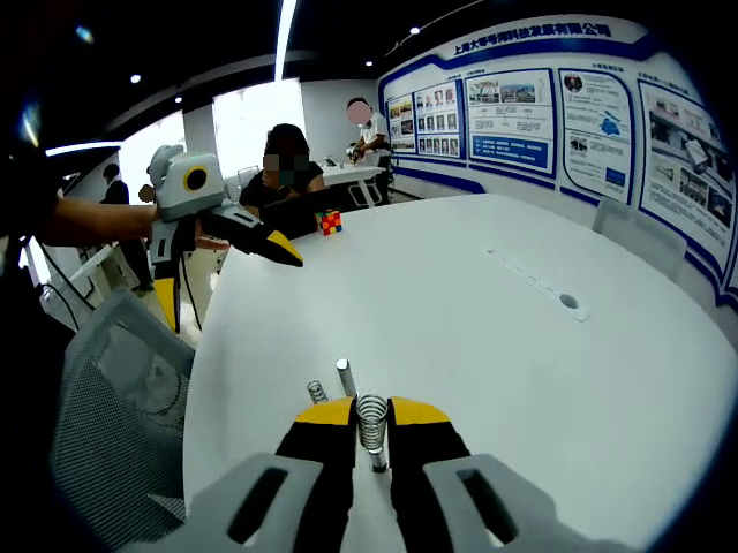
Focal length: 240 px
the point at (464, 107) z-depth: 215 cm
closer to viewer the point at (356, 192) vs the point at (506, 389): The point at (506, 389)
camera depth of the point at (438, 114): 259 cm
